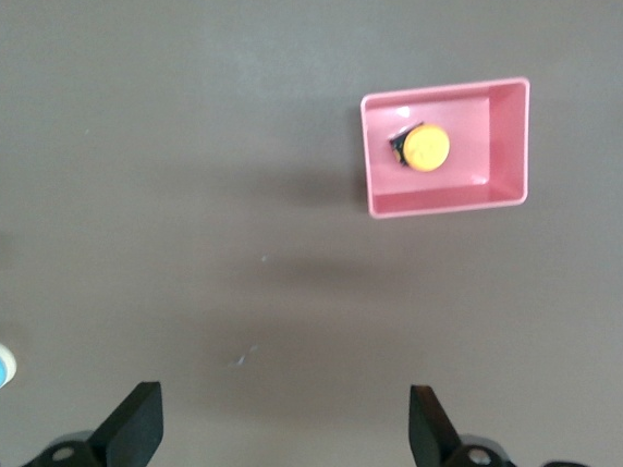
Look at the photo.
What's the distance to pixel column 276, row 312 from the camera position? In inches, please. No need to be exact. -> 19 in
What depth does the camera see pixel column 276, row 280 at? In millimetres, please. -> 481 mm
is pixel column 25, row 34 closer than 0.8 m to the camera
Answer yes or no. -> yes
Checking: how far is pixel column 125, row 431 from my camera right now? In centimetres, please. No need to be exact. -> 12 cm
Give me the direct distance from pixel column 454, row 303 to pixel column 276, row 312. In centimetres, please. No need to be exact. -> 21 cm
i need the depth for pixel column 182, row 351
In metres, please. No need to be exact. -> 0.51 m
